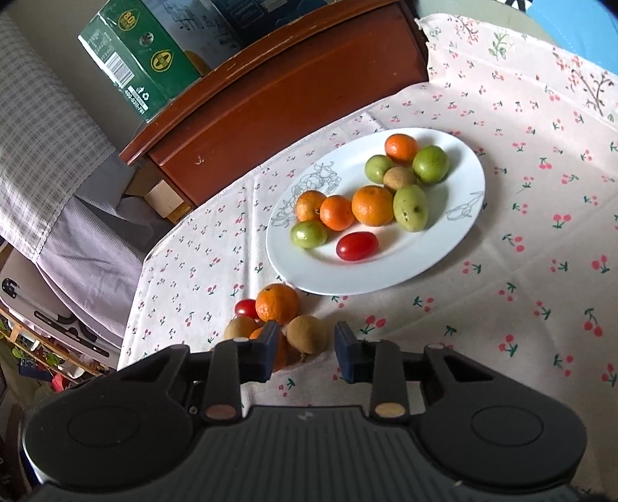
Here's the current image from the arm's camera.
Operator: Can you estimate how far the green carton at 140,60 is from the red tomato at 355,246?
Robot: Approx. 37.1 centimeters.
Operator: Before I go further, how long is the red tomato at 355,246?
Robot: Approx. 3.2 centimeters.
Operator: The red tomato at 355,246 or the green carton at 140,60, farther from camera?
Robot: The green carton.
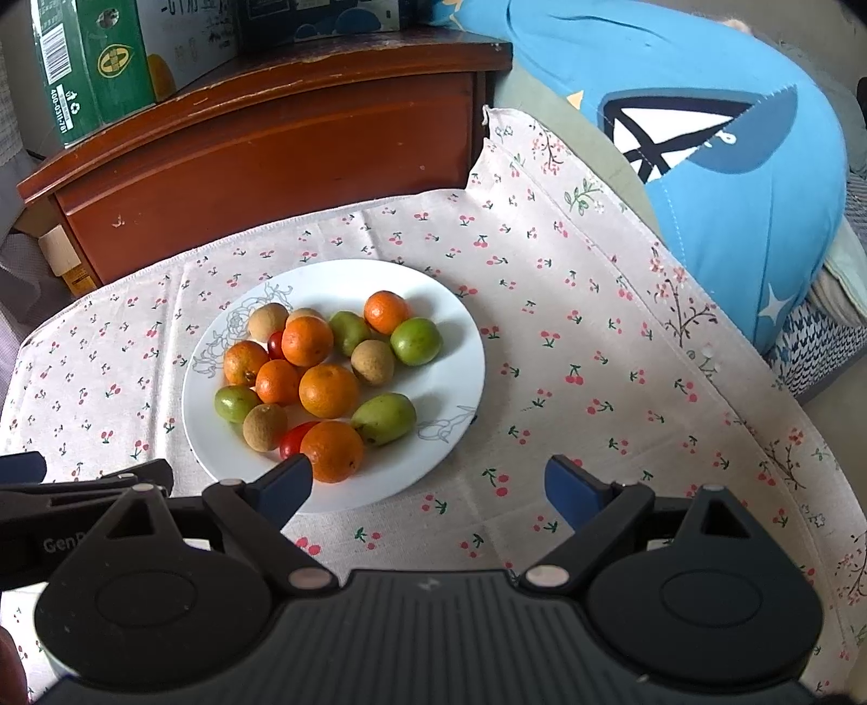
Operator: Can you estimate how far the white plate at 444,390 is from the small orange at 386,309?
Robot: Approx. 6.4 centimeters.
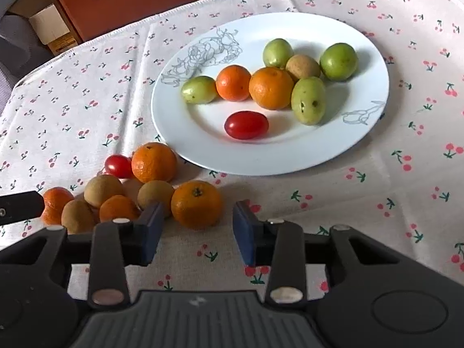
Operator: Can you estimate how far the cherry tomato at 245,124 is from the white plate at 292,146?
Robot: Approx. 3.7 centimeters.
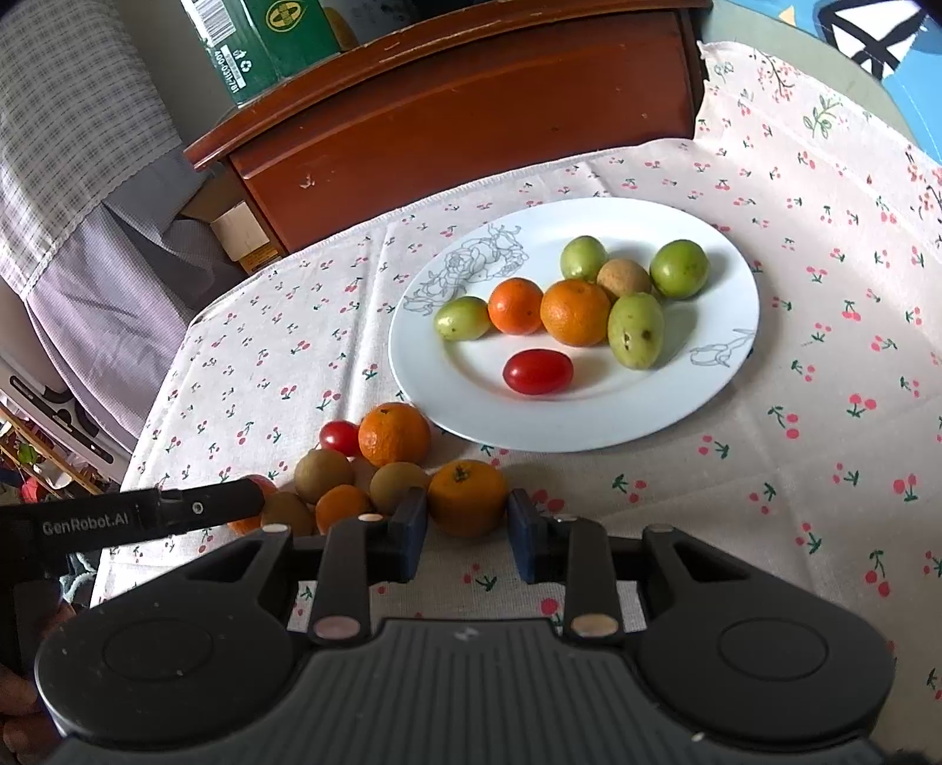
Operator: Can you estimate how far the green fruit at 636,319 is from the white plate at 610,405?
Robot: Approx. 3.9 centimeters.
